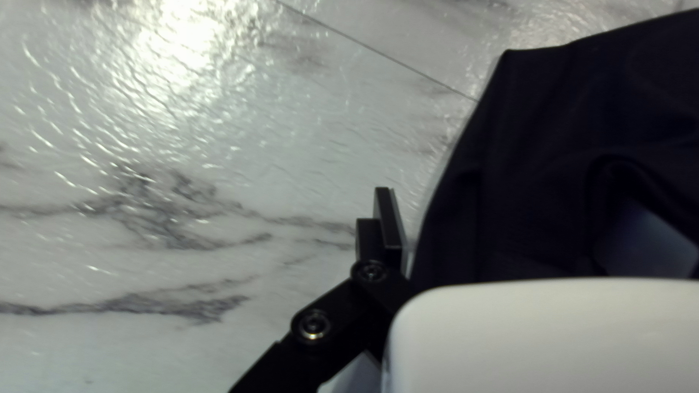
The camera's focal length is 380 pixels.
By my estimate, point 496,146 is 18.2 centimetres from the camera.
The distance between the camera and the t-shirt at 546,146 comes out to 18.0 centimetres.
Along the camera's viewing axis, point 415,323 is 7.4 centimetres out.
The estimated depth of point 678,368 from the camera is 6.3 centimetres.
